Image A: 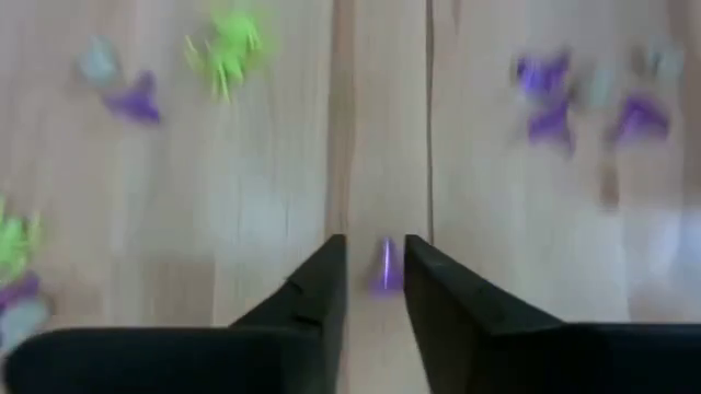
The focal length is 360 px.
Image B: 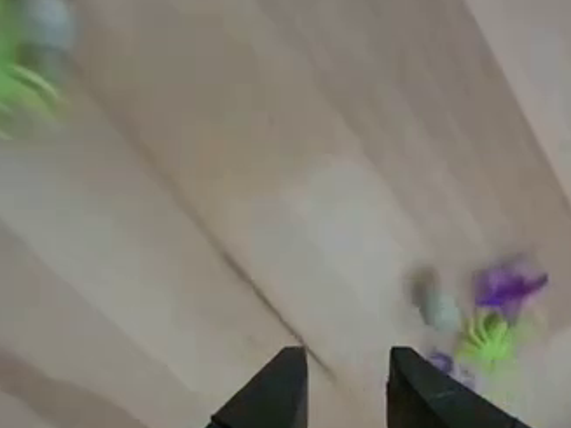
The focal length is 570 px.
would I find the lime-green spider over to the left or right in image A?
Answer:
left
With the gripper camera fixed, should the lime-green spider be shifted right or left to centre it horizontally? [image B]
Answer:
left
